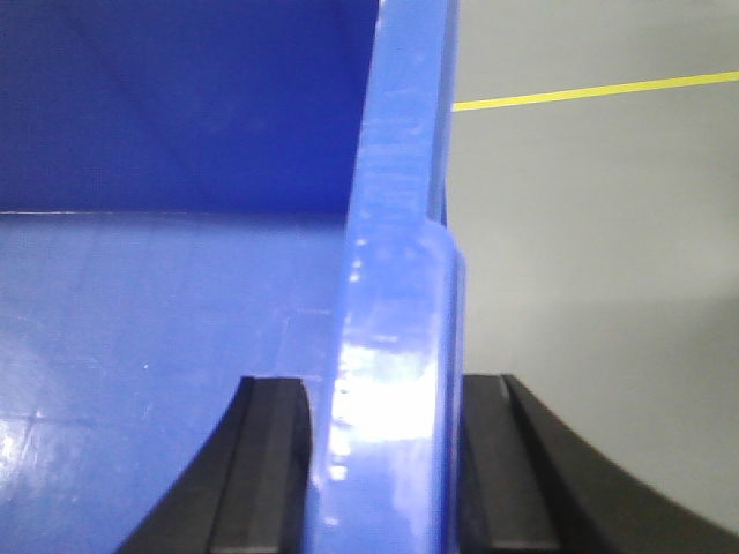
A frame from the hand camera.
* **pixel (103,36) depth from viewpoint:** 23 cm
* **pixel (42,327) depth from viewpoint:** 37 cm
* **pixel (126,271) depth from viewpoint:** 37 cm
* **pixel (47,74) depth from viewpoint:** 25 cm
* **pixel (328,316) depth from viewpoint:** 32 cm
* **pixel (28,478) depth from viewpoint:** 29 cm
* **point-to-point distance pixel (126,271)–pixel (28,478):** 13 cm
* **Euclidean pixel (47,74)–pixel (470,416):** 24 cm
